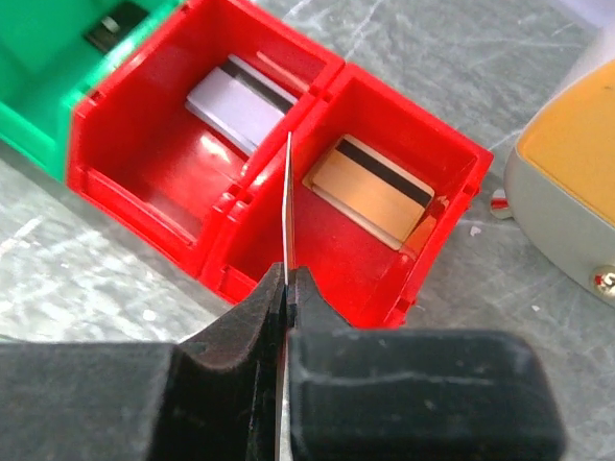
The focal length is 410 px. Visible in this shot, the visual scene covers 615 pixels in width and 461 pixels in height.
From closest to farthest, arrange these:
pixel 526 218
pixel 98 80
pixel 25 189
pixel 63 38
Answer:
pixel 98 80
pixel 526 218
pixel 25 189
pixel 63 38

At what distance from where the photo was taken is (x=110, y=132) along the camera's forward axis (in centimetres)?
28.4

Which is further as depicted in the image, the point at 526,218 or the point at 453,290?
the point at 453,290

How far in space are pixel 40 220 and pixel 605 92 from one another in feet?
1.227

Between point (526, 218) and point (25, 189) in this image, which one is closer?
point (526, 218)

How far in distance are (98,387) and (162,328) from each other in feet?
0.955

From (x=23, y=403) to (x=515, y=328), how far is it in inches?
13.84

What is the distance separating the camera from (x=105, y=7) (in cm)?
36.4

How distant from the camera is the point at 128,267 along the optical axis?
0.312m

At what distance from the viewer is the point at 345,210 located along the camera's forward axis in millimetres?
332

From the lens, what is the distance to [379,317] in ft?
0.828

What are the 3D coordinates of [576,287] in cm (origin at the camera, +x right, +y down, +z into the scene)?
(22.1, 4.7, 33.5)

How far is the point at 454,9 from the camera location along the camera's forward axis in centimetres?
40.3

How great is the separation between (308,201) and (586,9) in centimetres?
35.8

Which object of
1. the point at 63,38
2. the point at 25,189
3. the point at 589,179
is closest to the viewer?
the point at 589,179

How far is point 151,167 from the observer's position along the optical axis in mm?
330

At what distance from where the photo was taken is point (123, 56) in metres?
0.269

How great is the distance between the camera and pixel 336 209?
334mm

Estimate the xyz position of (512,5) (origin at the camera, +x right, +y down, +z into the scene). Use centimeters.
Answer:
(20.8, -22.9, 41.0)

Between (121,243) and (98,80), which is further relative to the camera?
(121,243)

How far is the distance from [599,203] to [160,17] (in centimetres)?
30.9

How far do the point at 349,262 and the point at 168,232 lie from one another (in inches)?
5.41

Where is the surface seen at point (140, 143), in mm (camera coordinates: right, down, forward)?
(-132, -69, 322)
